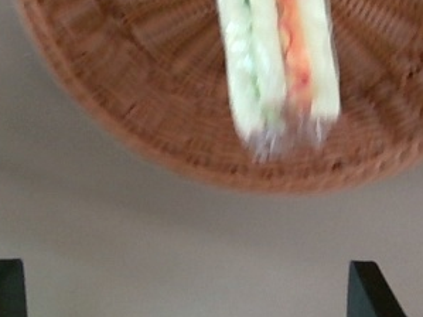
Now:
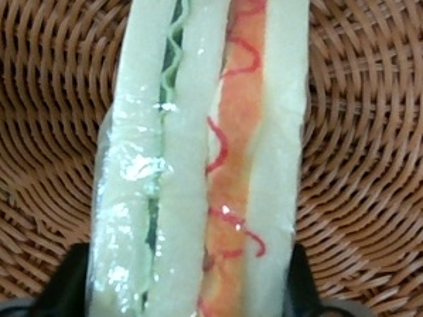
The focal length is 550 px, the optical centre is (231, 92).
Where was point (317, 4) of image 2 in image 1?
out of view
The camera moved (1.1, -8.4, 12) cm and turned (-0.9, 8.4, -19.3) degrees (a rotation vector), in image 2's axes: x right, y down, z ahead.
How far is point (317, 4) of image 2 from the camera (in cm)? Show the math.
Same point in image 1: out of view, so can't triangulate
Depth ≈ 19.0 cm
